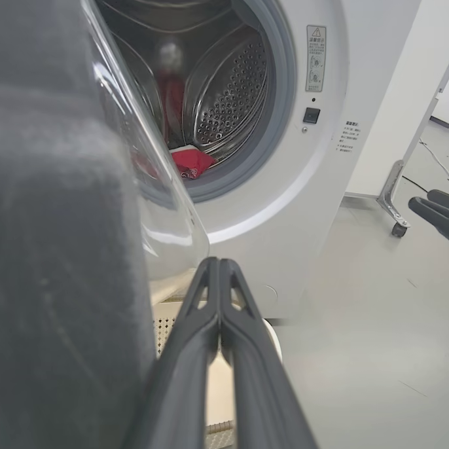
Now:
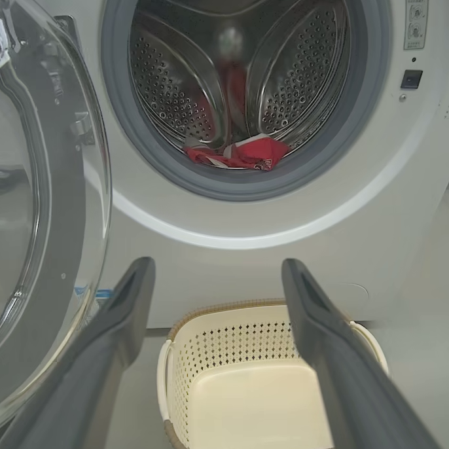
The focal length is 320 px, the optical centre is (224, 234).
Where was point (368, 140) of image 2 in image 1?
[276, 161]
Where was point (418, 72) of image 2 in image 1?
[317, 111]
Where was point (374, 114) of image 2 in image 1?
[281, 140]
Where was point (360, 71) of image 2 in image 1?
[272, 103]
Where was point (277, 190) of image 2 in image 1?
[199, 197]
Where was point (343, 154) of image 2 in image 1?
[256, 171]
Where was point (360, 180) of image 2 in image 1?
[270, 195]
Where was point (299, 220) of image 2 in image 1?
[218, 225]
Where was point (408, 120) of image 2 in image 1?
[309, 148]
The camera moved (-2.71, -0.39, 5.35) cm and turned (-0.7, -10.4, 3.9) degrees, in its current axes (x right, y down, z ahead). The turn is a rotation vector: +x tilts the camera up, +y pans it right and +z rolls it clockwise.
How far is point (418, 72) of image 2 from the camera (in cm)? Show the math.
Match in image 1: (317, 111)
Lens distortion: too large to triangulate
Estimated depth ≈ 34.8 cm
